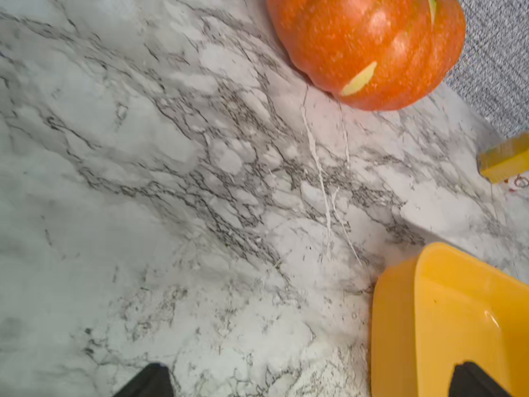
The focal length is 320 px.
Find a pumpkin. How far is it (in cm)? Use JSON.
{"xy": [363, 6], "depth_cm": 25.5}
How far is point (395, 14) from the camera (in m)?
0.263
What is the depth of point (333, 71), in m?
0.289
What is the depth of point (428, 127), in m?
0.464
